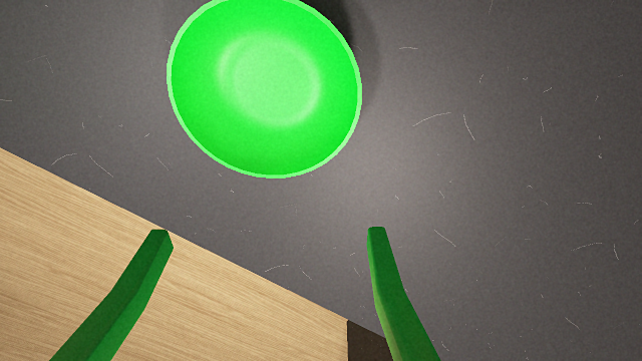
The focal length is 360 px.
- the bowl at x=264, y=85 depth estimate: 276 mm
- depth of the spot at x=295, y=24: 242 mm
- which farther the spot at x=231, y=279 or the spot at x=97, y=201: The spot at x=231, y=279
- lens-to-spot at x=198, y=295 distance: 1787 mm
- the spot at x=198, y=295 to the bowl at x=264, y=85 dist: 1740 mm
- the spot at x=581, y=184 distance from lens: 325 mm
